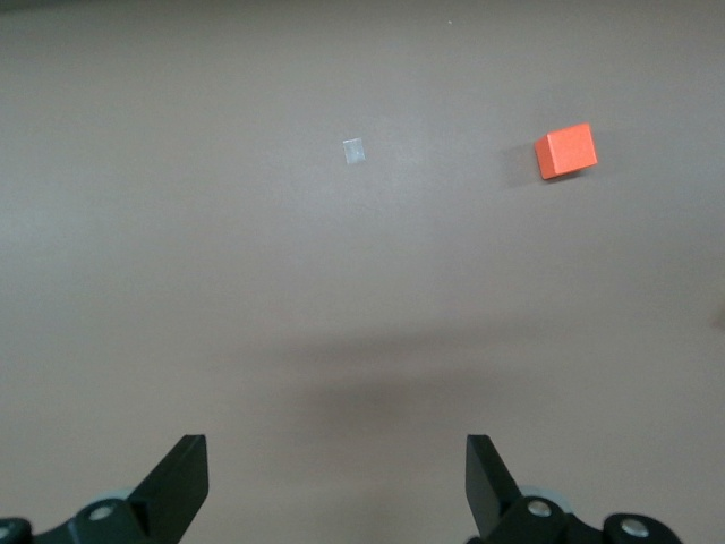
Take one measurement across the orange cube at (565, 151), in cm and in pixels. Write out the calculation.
Actual size ≈ 5.1 cm
Edges: (560, 129), (571, 172)
Size in the image = sqrt((571 - 560)^2 + (172 - 129)^2) = 44 px
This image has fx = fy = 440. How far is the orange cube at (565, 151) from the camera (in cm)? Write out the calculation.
Distance = focal length * actual size / size in the image = 440 * 5.1 / 44 = 51.0 cm
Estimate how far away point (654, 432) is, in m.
0.571
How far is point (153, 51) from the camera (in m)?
0.570
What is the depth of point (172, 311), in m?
0.595
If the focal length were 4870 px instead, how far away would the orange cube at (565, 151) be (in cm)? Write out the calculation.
Distance = focal length * actual size / size in the image = 4870 * 5.1 / 44 = 564.5 cm
